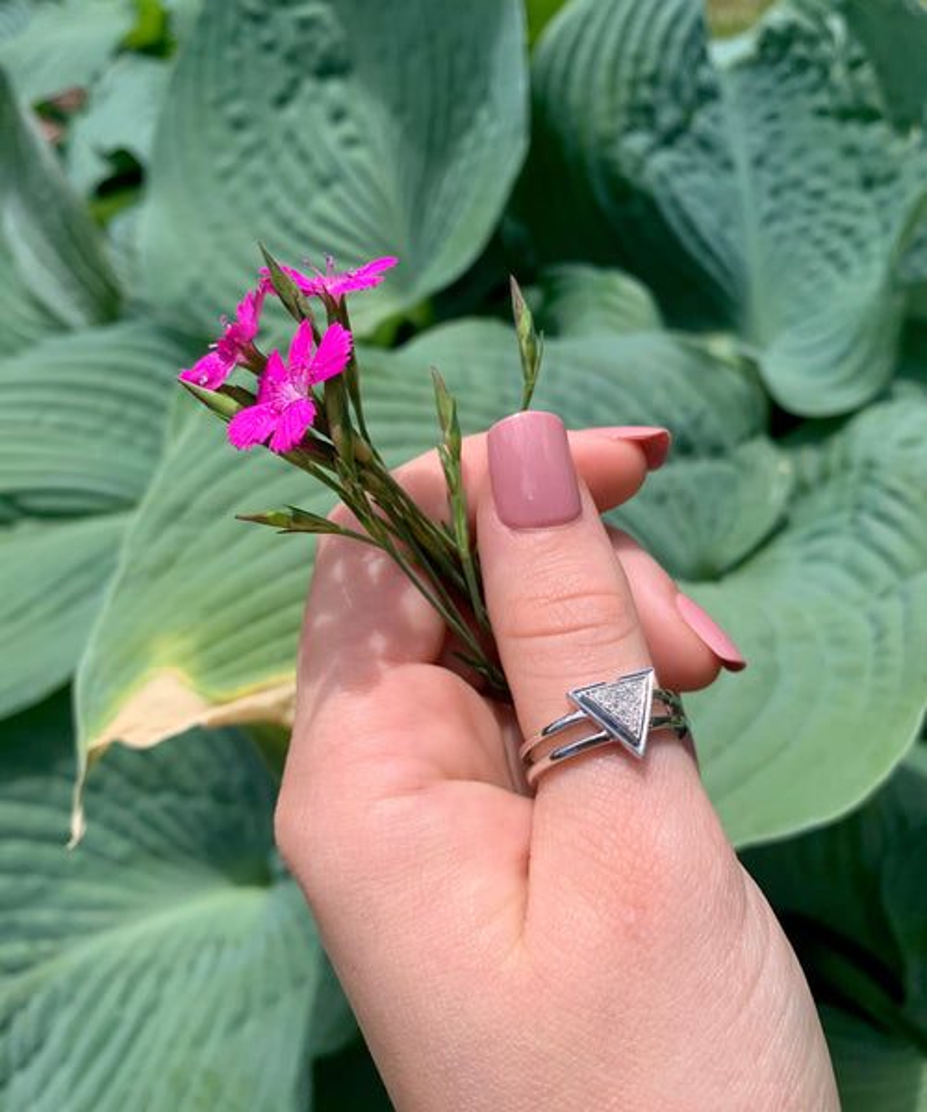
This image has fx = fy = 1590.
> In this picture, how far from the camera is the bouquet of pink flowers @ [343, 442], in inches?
8 in, roughly.
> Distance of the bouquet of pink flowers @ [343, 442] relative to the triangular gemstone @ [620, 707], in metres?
~0.05 m
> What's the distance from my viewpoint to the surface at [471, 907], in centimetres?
Looks like 21 cm.
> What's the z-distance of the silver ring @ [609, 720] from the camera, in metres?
The camera is 0.21 m from the silver ring @ [609, 720].
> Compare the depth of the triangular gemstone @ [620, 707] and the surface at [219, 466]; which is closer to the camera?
The nearer one is the triangular gemstone @ [620, 707].
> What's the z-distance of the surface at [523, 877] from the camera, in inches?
Somewhere near 9 in.
